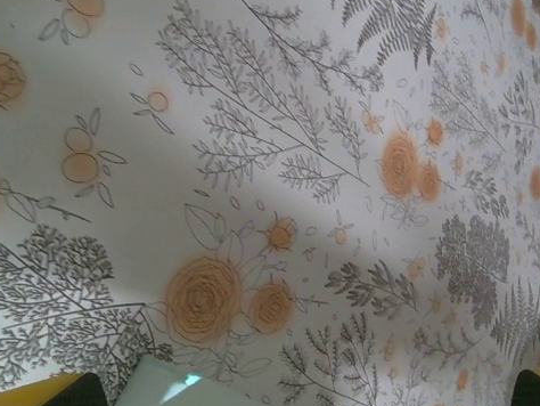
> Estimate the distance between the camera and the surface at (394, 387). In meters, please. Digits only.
0.308
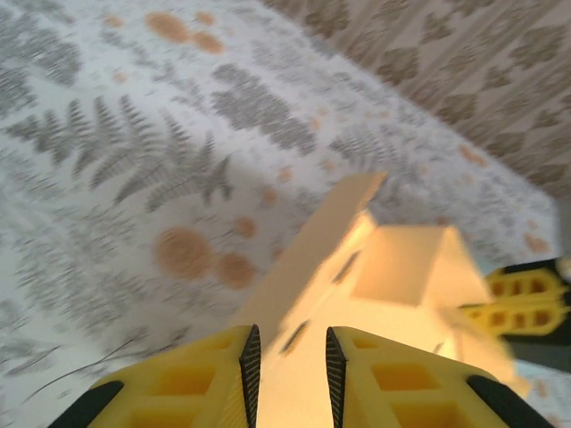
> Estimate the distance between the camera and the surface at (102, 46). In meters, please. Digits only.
0.291
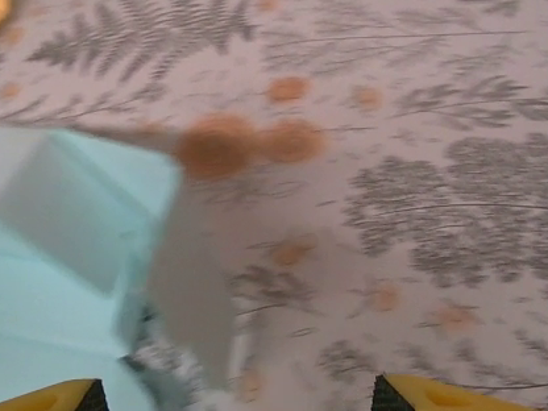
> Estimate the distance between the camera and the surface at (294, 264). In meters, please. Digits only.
0.243
